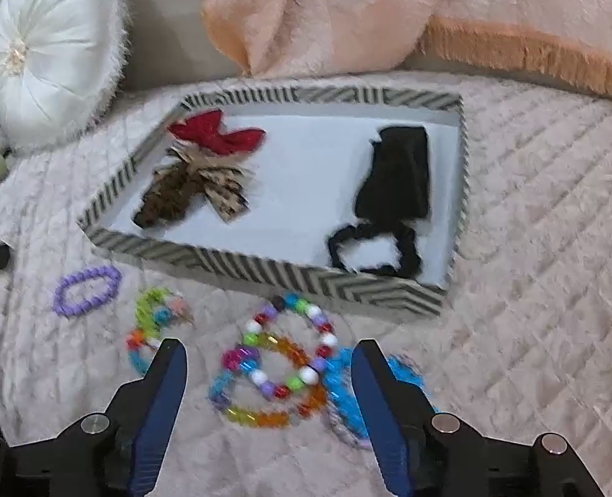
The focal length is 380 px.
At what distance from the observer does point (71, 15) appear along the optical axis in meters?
0.433

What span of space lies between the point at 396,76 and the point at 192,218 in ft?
1.029

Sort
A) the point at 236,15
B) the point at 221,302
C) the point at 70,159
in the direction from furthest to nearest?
the point at 70,159 > the point at 236,15 > the point at 221,302

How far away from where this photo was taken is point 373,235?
28.4 cm

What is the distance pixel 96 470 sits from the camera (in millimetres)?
57

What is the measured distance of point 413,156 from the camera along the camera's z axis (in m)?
0.280

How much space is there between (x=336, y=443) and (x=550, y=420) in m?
0.129

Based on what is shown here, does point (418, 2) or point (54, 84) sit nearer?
point (418, 2)

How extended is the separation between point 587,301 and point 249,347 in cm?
23.7

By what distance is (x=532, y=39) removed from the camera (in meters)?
0.346

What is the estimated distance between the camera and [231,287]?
11.19 inches

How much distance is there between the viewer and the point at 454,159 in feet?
1.064

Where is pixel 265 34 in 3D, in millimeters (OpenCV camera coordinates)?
(-48, -293, 465)

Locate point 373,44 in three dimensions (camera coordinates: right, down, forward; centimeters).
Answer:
(9.0, -25.1, 42.4)

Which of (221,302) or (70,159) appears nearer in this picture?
(221,302)

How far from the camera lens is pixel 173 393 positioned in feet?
0.311

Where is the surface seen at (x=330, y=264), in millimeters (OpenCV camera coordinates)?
(17, 11, 265)

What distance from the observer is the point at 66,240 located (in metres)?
0.371

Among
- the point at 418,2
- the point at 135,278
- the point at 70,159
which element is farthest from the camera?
the point at 70,159

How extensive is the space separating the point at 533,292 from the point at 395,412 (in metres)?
0.204

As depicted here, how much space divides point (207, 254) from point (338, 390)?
0.437ft

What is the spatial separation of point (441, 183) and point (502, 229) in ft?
0.218

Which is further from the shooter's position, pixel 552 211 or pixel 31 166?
pixel 31 166
